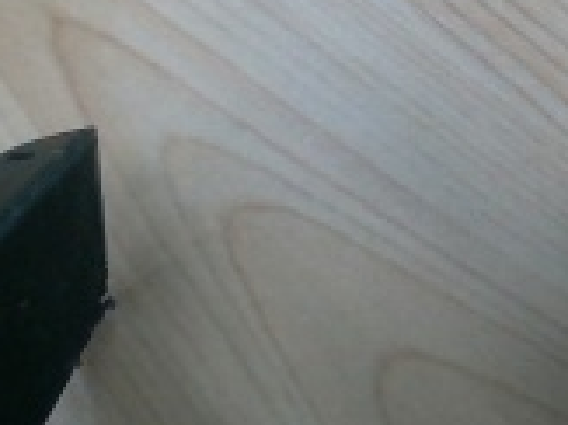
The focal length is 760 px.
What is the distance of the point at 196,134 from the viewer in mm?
118

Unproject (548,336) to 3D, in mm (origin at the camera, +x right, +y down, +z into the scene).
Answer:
(36, 17, 104)

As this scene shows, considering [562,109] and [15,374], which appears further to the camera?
[562,109]

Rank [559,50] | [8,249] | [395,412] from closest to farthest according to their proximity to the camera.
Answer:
[8,249] < [395,412] < [559,50]

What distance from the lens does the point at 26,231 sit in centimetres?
7.4

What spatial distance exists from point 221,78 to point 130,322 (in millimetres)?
41

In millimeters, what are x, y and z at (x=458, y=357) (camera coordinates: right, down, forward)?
(24, 19, 103)

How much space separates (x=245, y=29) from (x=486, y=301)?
59 mm

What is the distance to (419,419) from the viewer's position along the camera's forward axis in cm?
10.0

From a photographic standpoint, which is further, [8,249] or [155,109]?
[155,109]

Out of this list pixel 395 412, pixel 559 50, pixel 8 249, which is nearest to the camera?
pixel 8 249

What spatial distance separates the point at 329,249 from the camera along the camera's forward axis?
0.110 m

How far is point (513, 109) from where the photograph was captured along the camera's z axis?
117mm

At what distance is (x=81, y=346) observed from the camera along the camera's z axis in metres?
0.098

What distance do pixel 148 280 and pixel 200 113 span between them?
2.8 centimetres

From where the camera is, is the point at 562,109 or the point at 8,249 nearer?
the point at 8,249

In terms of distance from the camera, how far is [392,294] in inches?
4.21

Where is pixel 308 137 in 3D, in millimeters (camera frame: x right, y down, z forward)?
(4, -12, 117)

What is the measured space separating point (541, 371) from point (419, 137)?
0.038 m

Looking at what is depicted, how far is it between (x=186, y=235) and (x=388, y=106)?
0.037 meters

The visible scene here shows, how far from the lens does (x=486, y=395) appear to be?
0.332ft

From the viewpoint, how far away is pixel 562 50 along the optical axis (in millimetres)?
121

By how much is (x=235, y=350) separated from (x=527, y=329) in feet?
0.131
